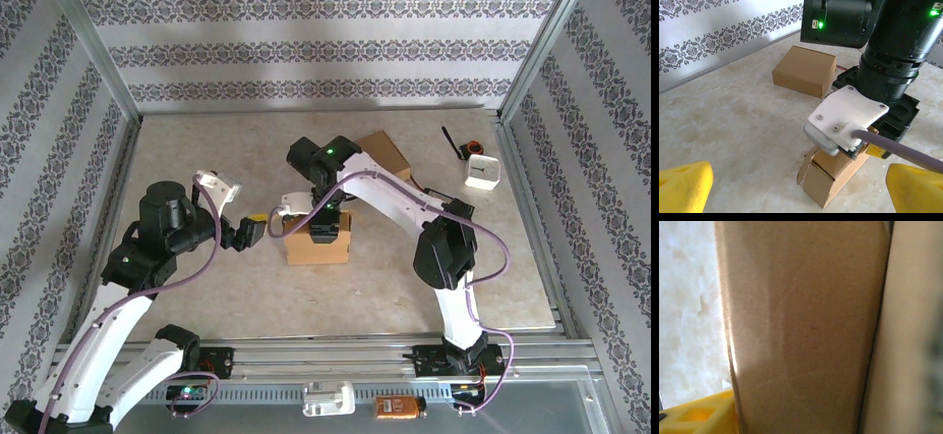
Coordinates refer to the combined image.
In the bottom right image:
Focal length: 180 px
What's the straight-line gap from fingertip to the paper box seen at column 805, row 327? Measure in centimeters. 5.2
